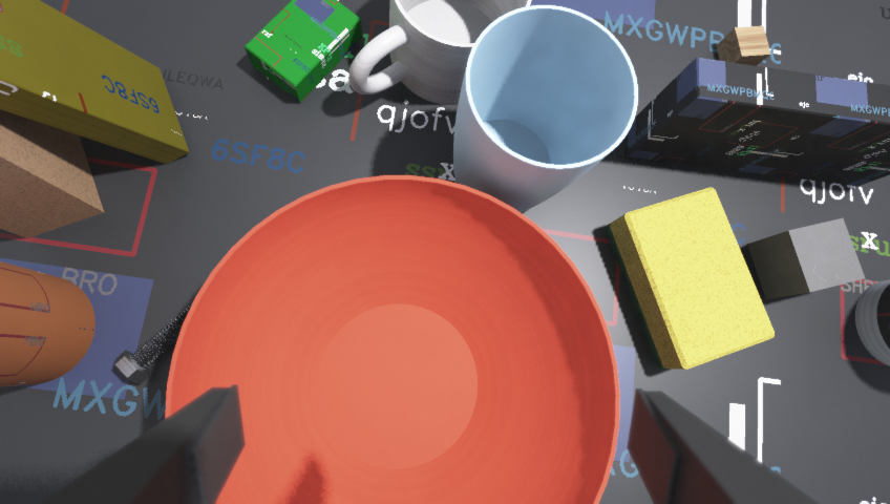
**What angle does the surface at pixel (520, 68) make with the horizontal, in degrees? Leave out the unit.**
86

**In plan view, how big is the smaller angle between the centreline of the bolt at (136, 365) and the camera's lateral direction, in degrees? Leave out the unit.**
45

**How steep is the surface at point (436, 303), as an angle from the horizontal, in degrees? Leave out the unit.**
40

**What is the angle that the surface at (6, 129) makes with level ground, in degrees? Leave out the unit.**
90

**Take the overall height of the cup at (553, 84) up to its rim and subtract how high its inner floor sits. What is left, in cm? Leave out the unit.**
9.5

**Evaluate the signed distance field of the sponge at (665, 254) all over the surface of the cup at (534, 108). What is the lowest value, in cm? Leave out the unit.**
3.7

